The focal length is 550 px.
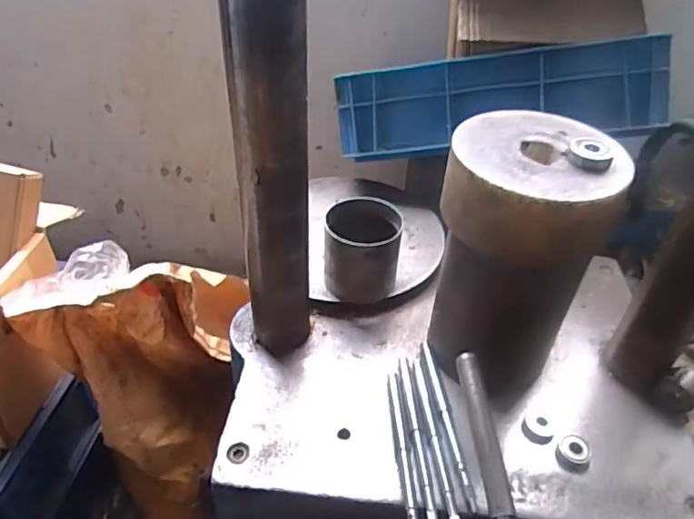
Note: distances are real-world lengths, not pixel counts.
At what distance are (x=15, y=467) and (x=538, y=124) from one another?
2.324 ft

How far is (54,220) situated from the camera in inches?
28.16

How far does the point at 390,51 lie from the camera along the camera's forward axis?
0.975 metres

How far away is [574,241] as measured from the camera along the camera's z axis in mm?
437

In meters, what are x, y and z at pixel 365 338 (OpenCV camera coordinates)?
(0.021, 0.092, 0.629)

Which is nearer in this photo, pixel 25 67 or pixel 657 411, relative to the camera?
pixel 657 411

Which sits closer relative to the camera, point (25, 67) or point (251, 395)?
point (251, 395)

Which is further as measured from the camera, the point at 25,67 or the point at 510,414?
the point at 25,67

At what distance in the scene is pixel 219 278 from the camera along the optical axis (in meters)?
0.754

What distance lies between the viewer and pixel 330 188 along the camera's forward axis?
0.807 metres

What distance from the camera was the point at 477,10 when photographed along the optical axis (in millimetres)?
717

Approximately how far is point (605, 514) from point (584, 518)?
0.066ft

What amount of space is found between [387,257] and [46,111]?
0.887 metres

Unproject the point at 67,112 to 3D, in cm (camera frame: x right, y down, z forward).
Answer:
(-56.7, -29.8, 110.7)

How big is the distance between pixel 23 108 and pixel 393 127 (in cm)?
82.0

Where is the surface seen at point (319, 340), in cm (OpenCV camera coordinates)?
(-3.1, 9.2, 61.7)

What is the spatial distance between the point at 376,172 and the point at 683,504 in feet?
2.670

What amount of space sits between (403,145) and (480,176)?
350 mm

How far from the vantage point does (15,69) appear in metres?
1.059

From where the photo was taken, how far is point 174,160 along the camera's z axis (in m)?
1.161

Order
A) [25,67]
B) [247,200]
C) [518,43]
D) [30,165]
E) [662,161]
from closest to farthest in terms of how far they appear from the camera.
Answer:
[247,200], [518,43], [662,161], [25,67], [30,165]

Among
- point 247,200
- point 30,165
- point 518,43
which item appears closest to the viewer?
point 247,200

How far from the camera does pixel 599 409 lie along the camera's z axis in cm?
55.6
